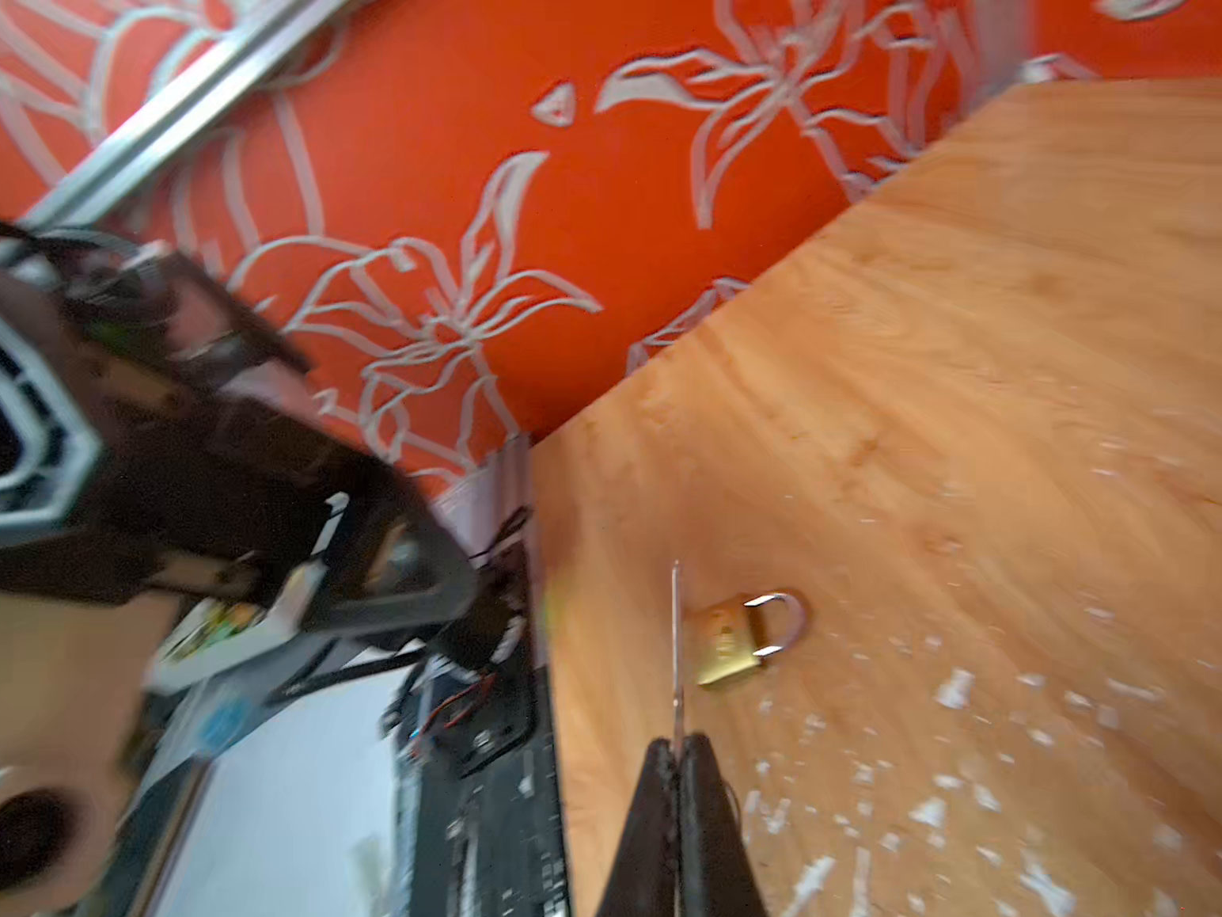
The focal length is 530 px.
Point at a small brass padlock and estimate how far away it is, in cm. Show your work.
Position in the image: (726, 625)
Edges: (698, 649), (805, 609)
Apparent size = √((805 − 698)² + (649 − 609)²) = 114 px
Physical size ≈ 7.1 cm
Depth = focal length × physical size / apparent size = 530 × 7.1 / 114 = 33.0 cm
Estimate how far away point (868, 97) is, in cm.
63.3
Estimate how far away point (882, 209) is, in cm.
59.7
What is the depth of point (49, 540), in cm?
14.0
